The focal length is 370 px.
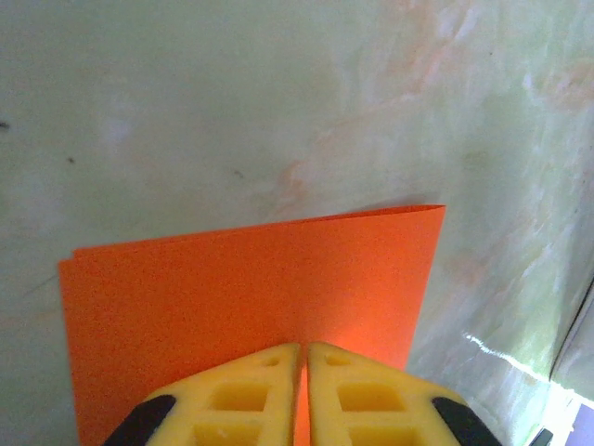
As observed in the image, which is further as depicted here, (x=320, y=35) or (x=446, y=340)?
(x=446, y=340)

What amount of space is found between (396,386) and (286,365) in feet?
0.073

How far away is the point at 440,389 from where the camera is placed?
0.067 metres

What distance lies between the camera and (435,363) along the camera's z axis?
155 millimetres

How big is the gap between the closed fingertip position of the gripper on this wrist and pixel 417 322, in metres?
0.055

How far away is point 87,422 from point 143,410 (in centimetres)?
1.1

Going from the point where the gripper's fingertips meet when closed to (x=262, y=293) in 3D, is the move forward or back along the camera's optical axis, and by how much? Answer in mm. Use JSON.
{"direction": "back", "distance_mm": 18}

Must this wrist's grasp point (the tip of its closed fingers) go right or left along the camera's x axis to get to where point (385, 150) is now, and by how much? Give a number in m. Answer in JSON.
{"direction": "right", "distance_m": 0.021}

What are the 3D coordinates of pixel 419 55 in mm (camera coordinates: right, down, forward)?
(30, -41, 88)

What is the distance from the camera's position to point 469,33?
9.8cm

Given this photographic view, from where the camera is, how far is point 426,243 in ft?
0.373

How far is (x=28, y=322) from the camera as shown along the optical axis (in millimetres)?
53

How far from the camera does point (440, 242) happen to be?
0.405ft

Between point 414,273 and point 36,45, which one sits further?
point 414,273

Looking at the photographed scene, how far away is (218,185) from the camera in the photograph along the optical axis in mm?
65

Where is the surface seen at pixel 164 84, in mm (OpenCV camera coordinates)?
(-20, -21, 54)

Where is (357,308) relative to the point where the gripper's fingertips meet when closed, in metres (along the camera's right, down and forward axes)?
(0.016, -0.006, 0.005)

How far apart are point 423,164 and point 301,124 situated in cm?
4.7

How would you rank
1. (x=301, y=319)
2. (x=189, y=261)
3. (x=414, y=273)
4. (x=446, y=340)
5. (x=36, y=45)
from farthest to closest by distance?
(x=446, y=340)
(x=414, y=273)
(x=301, y=319)
(x=189, y=261)
(x=36, y=45)

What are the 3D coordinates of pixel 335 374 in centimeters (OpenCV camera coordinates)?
(0.8, 3.0, 7.2)

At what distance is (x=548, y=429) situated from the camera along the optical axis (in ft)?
1.462

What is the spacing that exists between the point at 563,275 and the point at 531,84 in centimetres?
18.0

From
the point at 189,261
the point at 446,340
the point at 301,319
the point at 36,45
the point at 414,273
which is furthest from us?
the point at 446,340

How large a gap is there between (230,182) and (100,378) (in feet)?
0.132

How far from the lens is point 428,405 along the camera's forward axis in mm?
61

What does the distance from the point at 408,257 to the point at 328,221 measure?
3.9cm

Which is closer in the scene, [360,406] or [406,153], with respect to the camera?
[360,406]
